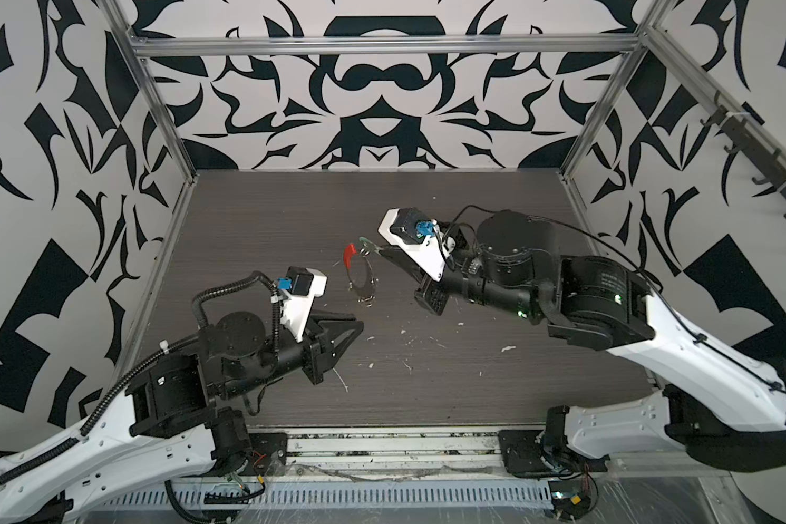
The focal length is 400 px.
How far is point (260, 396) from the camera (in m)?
0.55
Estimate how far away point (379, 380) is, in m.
0.84
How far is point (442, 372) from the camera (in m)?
0.85
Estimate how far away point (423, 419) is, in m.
0.79
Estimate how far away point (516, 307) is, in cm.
41.0
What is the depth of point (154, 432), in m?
0.45
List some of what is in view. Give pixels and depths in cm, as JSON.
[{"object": "aluminium front rail", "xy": [466, 448], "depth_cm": 76.5}]
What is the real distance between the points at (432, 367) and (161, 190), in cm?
85.9
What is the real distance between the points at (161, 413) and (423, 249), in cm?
33.9
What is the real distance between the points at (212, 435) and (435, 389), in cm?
43.8
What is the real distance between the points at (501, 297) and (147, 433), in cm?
41.8
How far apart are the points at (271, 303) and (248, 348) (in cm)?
7.3
